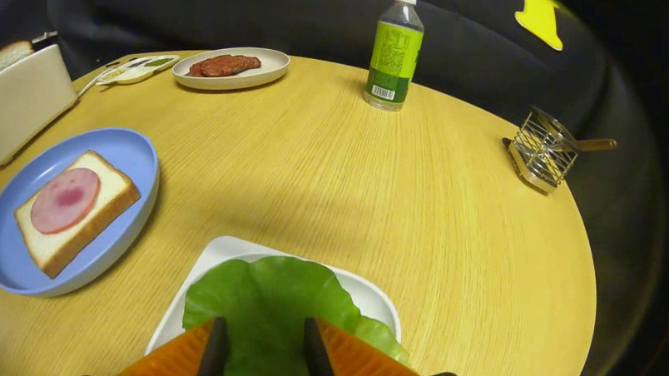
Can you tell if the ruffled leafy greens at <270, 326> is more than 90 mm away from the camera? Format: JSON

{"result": true}

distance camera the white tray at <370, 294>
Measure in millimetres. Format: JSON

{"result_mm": 168}

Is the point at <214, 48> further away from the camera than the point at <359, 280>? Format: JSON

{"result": true}

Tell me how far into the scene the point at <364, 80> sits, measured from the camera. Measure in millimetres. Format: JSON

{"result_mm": 462}

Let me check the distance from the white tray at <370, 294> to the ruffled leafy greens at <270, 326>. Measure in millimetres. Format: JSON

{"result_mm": 72}

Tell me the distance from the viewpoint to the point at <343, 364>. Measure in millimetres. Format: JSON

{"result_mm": 91}

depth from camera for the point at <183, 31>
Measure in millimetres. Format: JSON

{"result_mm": 543}

